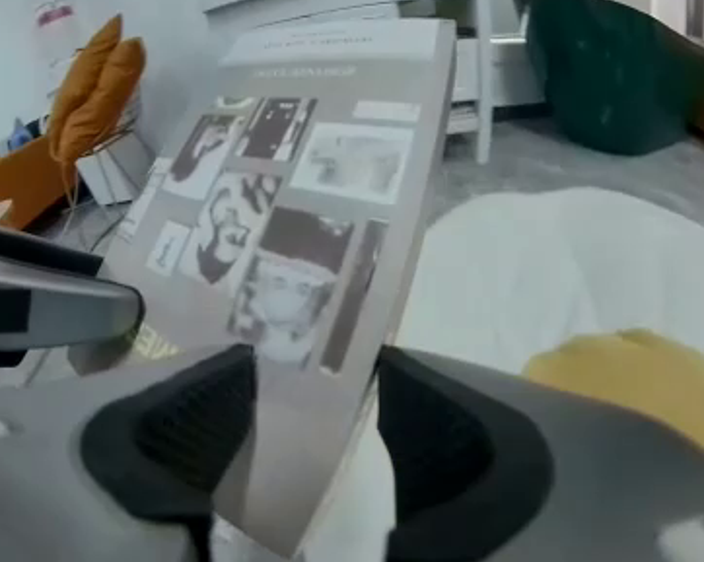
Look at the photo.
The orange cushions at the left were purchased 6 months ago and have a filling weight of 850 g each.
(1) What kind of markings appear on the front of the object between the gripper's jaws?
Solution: It bears a collage of rectangular, mostly black-and-white pictures, some of which show faces.
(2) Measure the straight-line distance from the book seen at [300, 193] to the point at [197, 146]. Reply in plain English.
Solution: Just about 87 mm.
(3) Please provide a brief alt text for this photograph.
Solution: Gripper holding an illustrated book
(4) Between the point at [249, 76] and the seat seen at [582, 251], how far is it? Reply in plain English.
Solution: Straight line: 553 mm.
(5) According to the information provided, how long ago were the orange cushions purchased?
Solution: The orange cushions were purchased 6 months ago.
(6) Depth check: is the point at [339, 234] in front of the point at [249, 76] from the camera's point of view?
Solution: yes
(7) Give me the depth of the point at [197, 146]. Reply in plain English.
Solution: Roughly 144 mm from the viewpoint.
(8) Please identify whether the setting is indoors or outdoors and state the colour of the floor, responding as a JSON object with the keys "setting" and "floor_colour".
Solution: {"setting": "indoors", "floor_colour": "grey"}
